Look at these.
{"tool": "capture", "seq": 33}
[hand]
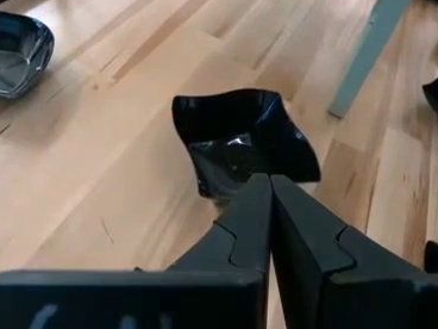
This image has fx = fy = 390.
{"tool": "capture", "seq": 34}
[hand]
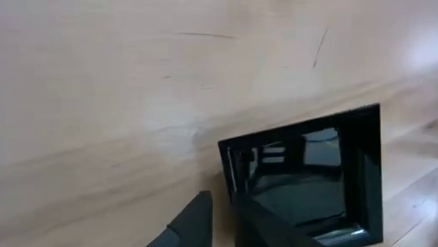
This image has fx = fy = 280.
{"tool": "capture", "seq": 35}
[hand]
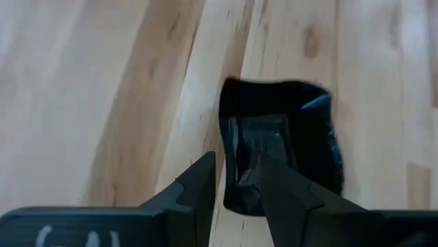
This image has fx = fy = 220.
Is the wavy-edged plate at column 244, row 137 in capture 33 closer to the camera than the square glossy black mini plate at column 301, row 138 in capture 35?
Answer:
No.
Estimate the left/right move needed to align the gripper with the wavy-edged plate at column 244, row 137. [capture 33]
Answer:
Left by 0.3 inches.
